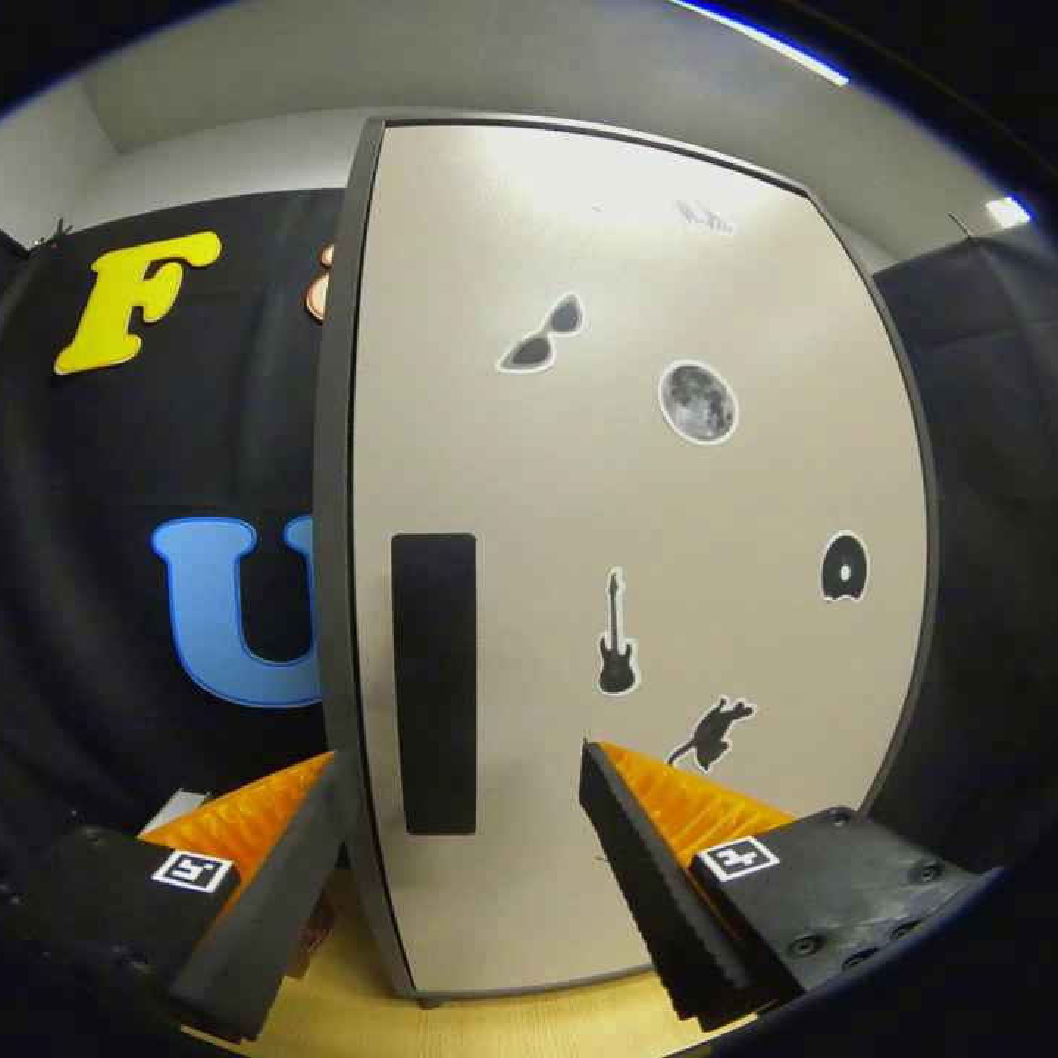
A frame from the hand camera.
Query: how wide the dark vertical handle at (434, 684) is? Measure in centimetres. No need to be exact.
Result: about 4 centimetres
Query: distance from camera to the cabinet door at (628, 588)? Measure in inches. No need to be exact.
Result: about 8 inches
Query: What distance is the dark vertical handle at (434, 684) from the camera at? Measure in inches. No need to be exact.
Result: about 8 inches
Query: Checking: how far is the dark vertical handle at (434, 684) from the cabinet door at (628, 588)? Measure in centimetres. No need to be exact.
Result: about 10 centimetres
